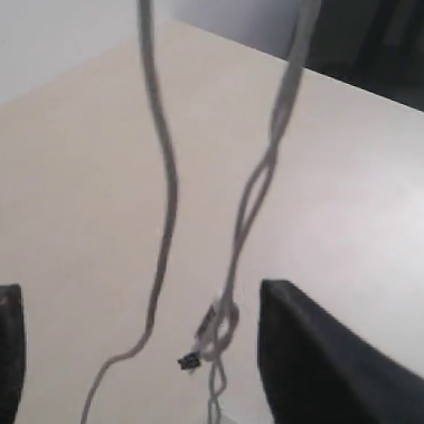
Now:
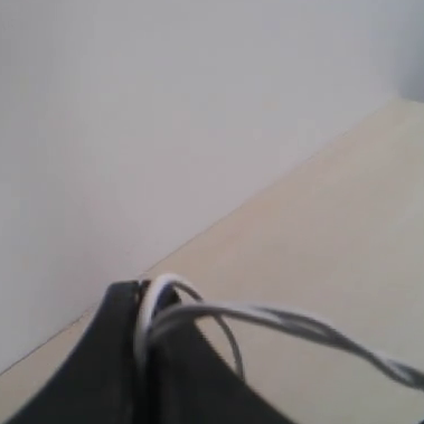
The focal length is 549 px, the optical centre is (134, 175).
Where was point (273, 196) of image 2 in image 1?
[24, 104]
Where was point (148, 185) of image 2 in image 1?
out of view
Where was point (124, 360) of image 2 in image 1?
on the gripper
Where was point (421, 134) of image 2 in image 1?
[186, 55]
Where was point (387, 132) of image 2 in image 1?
[155, 50]
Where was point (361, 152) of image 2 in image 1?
[126, 67]
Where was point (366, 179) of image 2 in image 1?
[126, 94]
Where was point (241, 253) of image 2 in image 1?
out of view
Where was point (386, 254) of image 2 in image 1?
[133, 171]
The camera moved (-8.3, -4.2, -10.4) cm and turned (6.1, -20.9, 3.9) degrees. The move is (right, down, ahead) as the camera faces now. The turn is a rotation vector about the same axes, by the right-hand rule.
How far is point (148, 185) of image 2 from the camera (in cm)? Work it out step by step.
In image 1: out of view, so can't triangulate
Estimated depth: about 63.1 cm
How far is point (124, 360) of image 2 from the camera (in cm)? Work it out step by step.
In image 1: it moves with the camera, so can't triangulate
Estimated depth: about 8.4 cm
